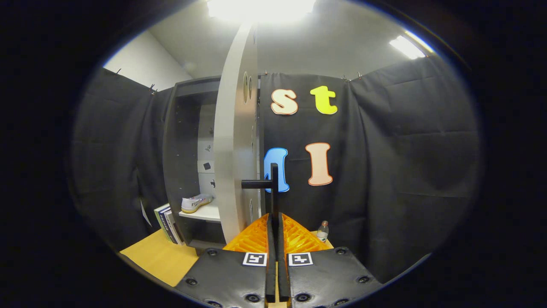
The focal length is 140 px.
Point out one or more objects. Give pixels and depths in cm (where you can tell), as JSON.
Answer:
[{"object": "dark shoe cabinet", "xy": [188, 141]}, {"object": "white shelf", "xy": [205, 214], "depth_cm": 15.2}, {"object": "black bar handle", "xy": [273, 181]}, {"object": "small bottle", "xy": [323, 231]}, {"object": "yellow-brown floor", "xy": [158, 256]}]

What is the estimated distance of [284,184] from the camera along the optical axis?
28.8 centimetres

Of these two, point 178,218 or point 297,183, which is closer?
point 178,218

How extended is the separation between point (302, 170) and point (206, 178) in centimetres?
19.1

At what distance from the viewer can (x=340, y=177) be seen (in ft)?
0.964

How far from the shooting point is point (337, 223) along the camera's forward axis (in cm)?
29.6

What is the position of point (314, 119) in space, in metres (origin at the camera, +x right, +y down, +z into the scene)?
(0.082, -0.102, 0.290)

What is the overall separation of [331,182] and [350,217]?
0.126 m

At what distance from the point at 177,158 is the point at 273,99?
9.09 inches

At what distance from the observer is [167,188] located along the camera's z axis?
13.0cm

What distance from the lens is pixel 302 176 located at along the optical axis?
0.293m

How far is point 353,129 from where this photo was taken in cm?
29.2

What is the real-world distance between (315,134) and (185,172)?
0.261 m

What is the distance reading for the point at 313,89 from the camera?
0.287 m

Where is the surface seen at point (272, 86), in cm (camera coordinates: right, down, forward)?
(-1.2, -18.9, 27.7)

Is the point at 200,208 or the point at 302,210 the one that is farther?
the point at 302,210

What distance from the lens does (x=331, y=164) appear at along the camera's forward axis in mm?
295
